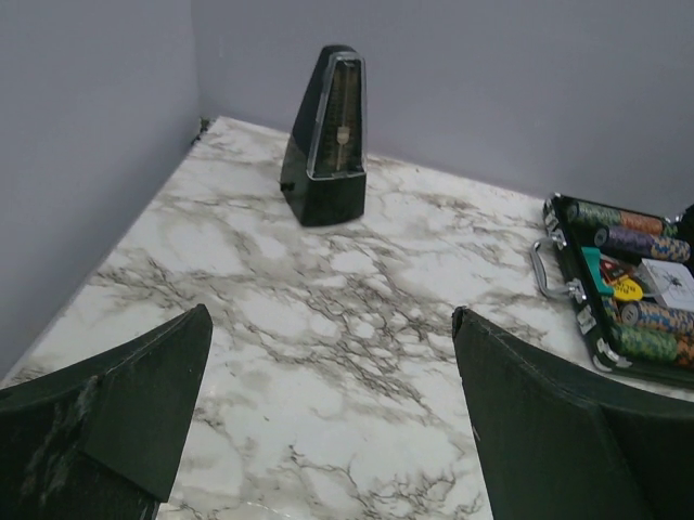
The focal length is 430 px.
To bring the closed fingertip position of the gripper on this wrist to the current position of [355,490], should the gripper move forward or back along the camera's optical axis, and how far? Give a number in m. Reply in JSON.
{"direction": "forward", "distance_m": 0.204}

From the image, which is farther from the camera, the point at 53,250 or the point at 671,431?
the point at 53,250

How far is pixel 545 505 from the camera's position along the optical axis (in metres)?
0.08

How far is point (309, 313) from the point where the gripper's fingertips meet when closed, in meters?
0.32

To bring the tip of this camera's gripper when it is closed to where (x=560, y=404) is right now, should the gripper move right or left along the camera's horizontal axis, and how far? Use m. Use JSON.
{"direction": "right", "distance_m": 0.044}

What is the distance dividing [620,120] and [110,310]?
27.79 inches

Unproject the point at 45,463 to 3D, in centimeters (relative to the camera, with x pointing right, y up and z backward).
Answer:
(-5.0, -3.2, -6.8)

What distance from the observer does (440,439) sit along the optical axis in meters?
0.40

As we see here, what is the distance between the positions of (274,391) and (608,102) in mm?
591

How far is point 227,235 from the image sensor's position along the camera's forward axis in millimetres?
521

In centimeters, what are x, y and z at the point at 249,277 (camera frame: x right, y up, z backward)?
(-11.4, -1.4, -48.3)

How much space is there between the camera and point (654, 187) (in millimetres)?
671

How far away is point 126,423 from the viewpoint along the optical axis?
9.3cm

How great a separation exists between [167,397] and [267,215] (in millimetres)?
459

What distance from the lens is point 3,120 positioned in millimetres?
339

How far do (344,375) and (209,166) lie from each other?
0.37 meters

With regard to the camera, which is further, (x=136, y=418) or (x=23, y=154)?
(x=23, y=154)

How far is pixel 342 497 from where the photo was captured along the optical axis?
34.8 cm

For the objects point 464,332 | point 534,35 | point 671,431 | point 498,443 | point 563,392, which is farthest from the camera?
point 534,35

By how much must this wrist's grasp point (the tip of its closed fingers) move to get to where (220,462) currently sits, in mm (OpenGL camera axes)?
(-100, -144, -199)

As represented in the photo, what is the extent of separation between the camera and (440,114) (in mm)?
646

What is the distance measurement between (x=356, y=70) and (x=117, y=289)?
34.5 centimetres

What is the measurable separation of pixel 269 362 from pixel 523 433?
35.0 centimetres

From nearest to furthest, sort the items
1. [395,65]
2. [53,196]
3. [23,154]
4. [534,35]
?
[23,154] → [53,196] → [534,35] → [395,65]

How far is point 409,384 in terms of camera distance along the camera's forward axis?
429 millimetres

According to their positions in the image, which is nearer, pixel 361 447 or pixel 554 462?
pixel 554 462

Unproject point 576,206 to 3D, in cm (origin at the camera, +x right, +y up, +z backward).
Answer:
(33.9, 8.8, -63.2)
